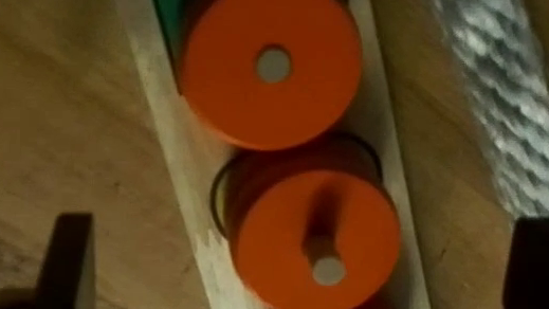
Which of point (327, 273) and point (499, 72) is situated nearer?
point (327, 273)

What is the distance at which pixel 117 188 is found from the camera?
191 mm

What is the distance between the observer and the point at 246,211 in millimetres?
165

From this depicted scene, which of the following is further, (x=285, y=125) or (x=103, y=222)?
(x=103, y=222)

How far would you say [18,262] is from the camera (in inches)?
7.62

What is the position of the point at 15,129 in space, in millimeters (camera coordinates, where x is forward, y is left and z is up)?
(181, 63, 6)

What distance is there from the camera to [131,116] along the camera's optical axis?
7.30 inches

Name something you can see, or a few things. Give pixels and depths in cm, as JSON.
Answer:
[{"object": "pale wooden peg board", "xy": [171, 120], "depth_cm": 17.6}]

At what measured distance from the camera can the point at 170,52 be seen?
0.552ft

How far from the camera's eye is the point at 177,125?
0.18 meters

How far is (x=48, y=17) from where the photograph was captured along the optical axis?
17.4 centimetres

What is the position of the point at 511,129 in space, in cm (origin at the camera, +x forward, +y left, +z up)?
(19.0, -5.4, 0.6)

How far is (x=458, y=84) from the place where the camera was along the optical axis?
0.648 feet

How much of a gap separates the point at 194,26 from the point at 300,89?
2.5 centimetres

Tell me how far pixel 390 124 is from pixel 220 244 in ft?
0.16

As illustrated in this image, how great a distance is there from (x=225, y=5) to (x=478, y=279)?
0.11 m

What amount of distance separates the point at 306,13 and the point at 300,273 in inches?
2.23

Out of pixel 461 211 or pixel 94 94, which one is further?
pixel 461 211
